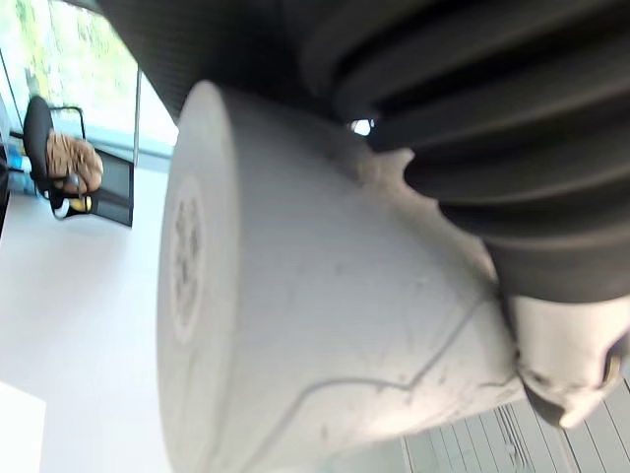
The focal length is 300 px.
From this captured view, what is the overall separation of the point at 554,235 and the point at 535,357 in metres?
0.038

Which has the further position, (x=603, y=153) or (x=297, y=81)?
(x=297, y=81)

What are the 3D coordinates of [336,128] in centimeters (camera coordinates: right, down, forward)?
(0.3, -2.9, 7.4)

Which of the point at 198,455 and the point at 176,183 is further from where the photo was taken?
the point at 176,183

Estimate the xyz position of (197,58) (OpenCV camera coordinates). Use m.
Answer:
(-0.029, -0.043, 0.068)

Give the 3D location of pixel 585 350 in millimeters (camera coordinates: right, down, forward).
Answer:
(60, 24, 69)

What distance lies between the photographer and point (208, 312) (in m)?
0.060

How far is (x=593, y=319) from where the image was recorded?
65mm

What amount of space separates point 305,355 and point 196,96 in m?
0.065

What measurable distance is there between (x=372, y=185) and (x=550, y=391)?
72 millimetres

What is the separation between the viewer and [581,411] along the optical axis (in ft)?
0.271

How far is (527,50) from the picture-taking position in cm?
4.3

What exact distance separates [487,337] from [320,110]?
0.069m

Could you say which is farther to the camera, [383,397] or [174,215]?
[174,215]

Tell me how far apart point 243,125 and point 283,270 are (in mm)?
31

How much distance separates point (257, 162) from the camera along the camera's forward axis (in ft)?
0.196

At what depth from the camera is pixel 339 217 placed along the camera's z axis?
0.063 metres

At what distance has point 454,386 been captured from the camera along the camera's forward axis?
0.230ft

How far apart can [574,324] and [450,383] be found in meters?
0.030

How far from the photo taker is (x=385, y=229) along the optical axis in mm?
67

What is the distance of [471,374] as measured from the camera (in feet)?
0.237
